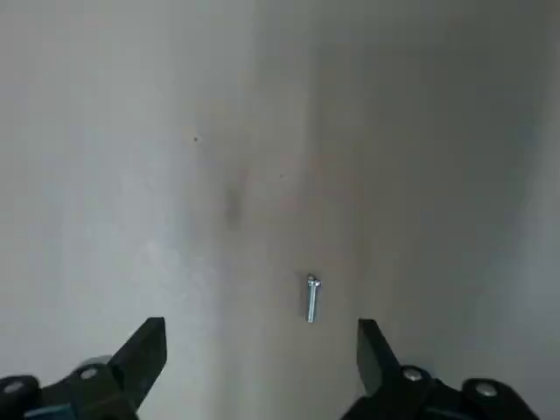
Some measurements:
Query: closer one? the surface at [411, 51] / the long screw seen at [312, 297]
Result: the surface at [411, 51]
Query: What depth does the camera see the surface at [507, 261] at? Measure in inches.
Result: 8.9 in
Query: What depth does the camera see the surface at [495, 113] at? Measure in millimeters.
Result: 205 mm
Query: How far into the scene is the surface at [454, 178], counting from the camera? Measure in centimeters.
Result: 21.4 cm
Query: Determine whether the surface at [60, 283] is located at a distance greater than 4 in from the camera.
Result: yes
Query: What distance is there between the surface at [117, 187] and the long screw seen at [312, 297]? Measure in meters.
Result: 0.146 m
